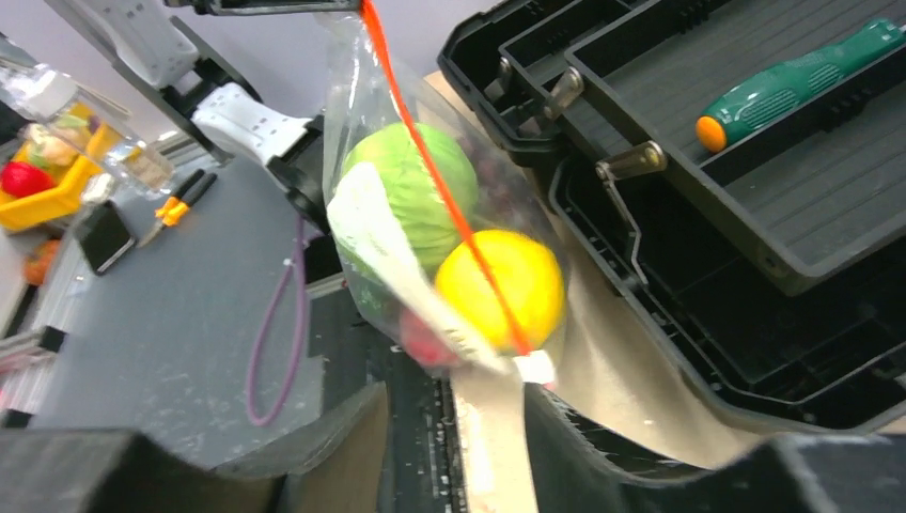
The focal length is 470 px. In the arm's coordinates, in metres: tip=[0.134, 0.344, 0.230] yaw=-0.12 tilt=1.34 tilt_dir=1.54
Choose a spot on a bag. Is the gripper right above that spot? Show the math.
Bag: pixel (444, 280)
Where the gripper would land: (565, 481)
Gap right in the picture ~ -0.027 m
Gap up in the picture ~ 0.074 m
Picture right, in the arm's axes = (cos(yaw), sin(yaw)) = (cos(-0.12), sin(-0.12)) = (0.993, -0.120)
Picture up, in the arm's axes = (-sin(yaw), cos(yaw)) = (0.120, 0.993)
Move = gap right * picture right + gap up * picture up = -0.027 * (0.993, -0.120) + 0.074 * (0.120, 0.993) = (-0.018, 0.077) m
New position = tip + move = (0.134, 0.344) + (-0.018, 0.077) = (0.116, 0.421) m
Distance to move = sqrt((-0.018)**2 + 0.077**2) = 0.079 m
Lined up (within 0.02 m)? 0.079 >= 0.02, so no
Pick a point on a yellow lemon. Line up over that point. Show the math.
Yellow lemon: pixel (520, 259)
Where the gripper would land: (565, 481)
Gap right in the picture ~ 0.011 m (as if seen from straight overhead; perspective puts the point's pixel left of the landing spot)
Gap up in the picture ~ 0.088 m
Picture right, in the arm's axes = (cos(yaw), sin(yaw)) = (cos(-0.12), sin(-0.12)) = (0.993, -0.120)
Picture up, in the arm's axes = (-sin(yaw), cos(yaw)) = (0.120, 0.993)
Move = gap right * picture right + gap up * picture up = 0.011 * (0.993, -0.120) + 0.088 * (0.120, 0.993) = (0.021, 0.086) m
New position = tip + move = (0.134, 0.344) + (0.021, 0.086) = (0.155, 0.430) m
Distance to move = sqrt(0.021**2 + 0.086**2) = 0.089 m
Lined up before the move (within 0.02 m)? 0.089 >= 0.02, so no
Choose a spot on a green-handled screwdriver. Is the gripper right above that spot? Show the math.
Green-handled screwdriver: pixel (791, 82)
Where the gripper would land: (565, 481)
Gap right in the picture ~ 0.137 m
Gap up in the picture ~ 0.109 m
Picture right, in the arm's axes = (cos(yaw), sin(yaw)) = (cos(-0.12), sin(-0.12)) = (0.993, -0.120)
Picture up, in the arm's axes = (-sin(yaw), cos(yaw)) = (0.120, 0.993)
Move = gap right * picture right + gap up * picture up = 0.137 * (0.993, -0.120) + 0.109 * (0.120, 0.993) = (0.149, 0.092) m
New position = tip + move = (0.134, 0.344) + (0.149, 0.092) = (0.283, 0.436) m
Distance to move = sqrt(0.149**2 + 0.092**2) = 0.175 m
Lined up (within 0.02 m)? 0.175 >= 0.02, so no
